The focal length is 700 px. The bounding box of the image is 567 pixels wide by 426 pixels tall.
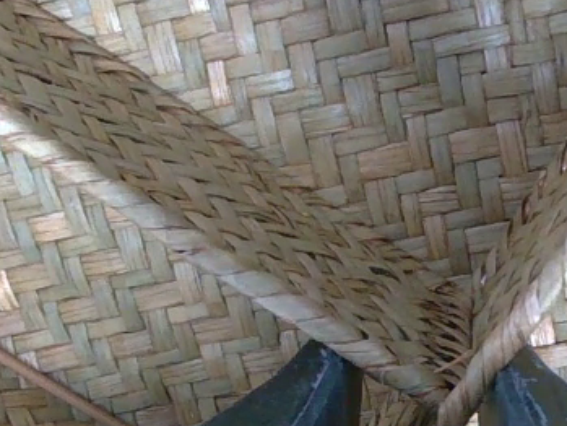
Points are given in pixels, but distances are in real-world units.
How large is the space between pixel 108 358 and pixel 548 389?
0.125 m

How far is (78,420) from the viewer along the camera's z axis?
0.621 feet

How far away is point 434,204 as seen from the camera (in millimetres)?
161

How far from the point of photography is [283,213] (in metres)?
0.145

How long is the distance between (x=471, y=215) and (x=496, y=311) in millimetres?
46

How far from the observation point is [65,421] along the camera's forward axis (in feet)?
0.617

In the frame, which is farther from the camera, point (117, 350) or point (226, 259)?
point (117, 350)

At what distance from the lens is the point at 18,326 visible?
19.2 centimetres

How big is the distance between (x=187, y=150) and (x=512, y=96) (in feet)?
0.232

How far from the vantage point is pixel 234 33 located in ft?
0.546

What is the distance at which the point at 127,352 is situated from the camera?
0.610ft

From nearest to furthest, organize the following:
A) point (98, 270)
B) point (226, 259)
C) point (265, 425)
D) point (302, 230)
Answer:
point (265, 425), point (226, 259), point (302, 230), point (98, 270)

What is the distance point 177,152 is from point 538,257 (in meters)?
0.073

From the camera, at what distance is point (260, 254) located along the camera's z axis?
0.122 metres

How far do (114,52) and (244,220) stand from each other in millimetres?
66

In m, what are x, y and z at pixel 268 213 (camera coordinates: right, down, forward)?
(-0.002, 0.000, 0.141)

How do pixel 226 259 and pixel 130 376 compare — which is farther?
pixel 130 376

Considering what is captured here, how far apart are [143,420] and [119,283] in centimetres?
3.7

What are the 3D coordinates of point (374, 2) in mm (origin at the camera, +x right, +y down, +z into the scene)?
(20, -46, 156)

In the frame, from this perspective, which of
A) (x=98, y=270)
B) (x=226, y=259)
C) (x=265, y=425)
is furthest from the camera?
(x=98, y=270)

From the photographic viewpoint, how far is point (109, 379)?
189 mm

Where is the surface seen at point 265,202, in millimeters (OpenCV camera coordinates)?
(-3, -2, 145)

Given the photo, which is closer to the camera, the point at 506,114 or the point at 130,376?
the point at 506,114
